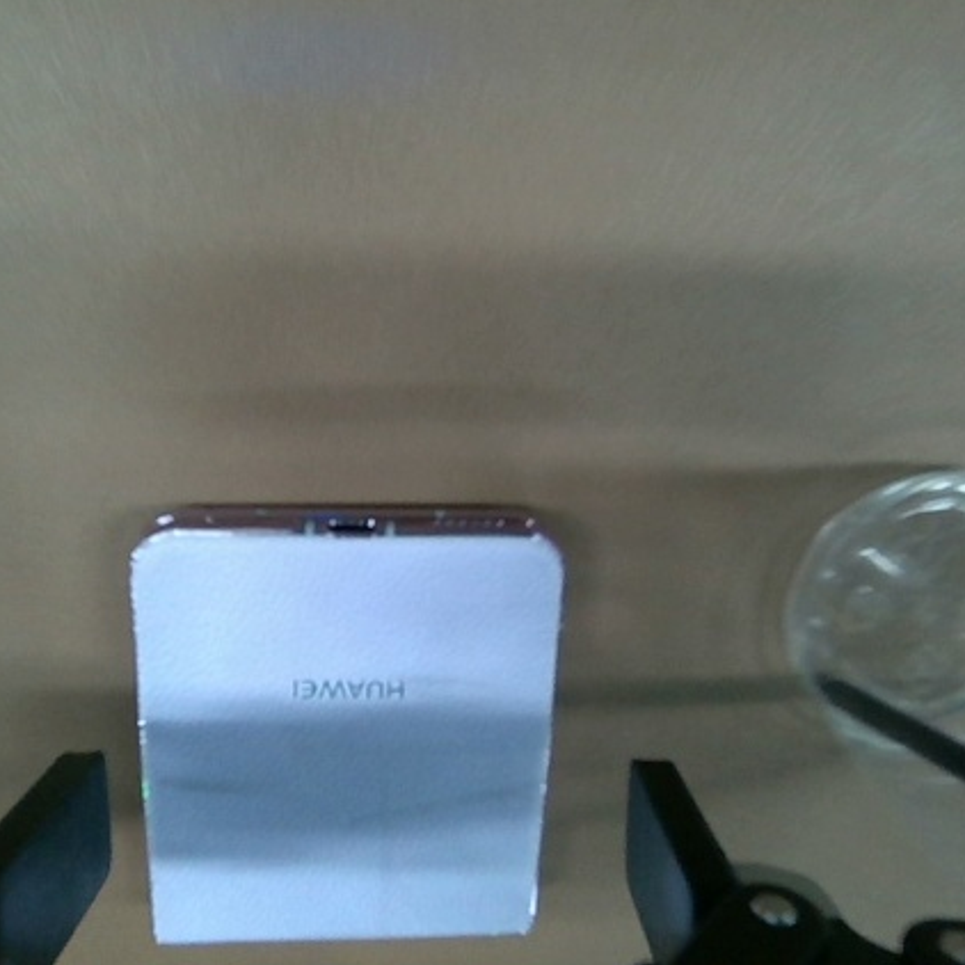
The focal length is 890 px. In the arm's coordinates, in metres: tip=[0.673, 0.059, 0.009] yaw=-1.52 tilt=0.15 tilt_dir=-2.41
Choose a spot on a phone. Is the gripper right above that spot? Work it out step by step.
Phone: pixel (344, 730)
Where the gripper would land: (377, 776)
Error right in the picture ≈ -0.006 m
Error up in the picture ≈ 0.010 m
Picture right, in the arm's axes = (cos(yaw), sin(yaw)) = (cos(-1.52), sin(-1.52)) = (0.051, -0.999)
Picture up, in the arm's axes = (-sin(yaw), cos(yaw)) = (0.999, 0.051)
Move = error right × picture right + error up × picture up = -0.006 × (0.051, -0.999) + 0.010 × (0.999, 0.051) = (0.010, 0.007) m
New position = tip + move = (0.673, 0.059) + (0.010, 0.007) = (0.683, 0.066) m
Distance to move = √(0.010² + 0.007²) = 0.012 m
Lined up (within 0.02 m)? 0.012 < 0.02, so yes
